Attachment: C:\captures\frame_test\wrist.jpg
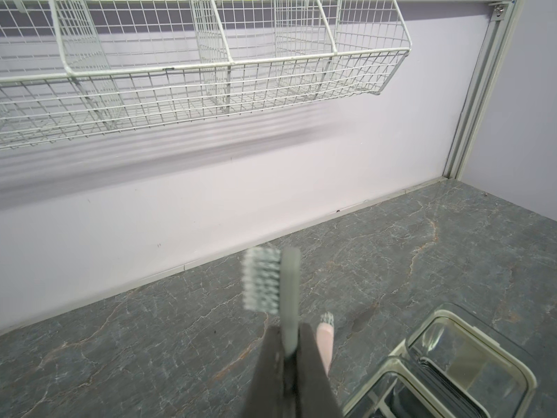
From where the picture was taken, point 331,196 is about 0.549 m away.
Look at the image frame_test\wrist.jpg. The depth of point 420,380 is 0.184 m.
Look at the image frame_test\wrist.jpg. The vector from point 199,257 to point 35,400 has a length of 0.259 m.
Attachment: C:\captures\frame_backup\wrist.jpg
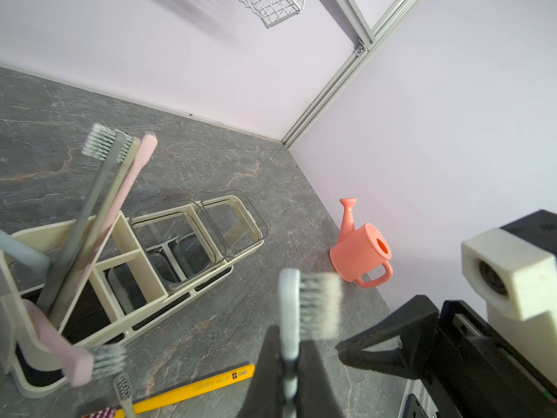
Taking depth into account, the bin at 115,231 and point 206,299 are 0.165 m apart.
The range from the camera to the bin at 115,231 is 0.199 m.
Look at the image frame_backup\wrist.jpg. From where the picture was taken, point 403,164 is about 0.680 m away.
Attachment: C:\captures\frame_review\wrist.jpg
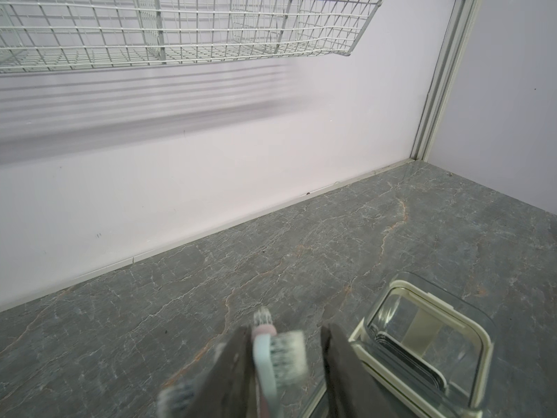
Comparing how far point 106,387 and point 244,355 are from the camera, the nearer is point 244,355.
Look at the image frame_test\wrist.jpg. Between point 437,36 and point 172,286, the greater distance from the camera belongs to point 437,36.
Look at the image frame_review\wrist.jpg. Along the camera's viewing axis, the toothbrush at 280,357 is 0.080 m out.
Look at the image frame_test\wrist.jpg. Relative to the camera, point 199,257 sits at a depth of 0.474 m.
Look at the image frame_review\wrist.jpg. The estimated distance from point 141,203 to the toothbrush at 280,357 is 0.369 m.
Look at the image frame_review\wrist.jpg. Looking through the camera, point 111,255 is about 0.384 m away.
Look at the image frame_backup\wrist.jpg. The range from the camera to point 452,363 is 0.150 m.
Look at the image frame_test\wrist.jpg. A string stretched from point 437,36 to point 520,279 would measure 0.460 m.
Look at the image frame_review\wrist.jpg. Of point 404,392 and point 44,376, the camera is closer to point 404,392.
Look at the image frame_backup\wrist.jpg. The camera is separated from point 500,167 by 0.559 m.
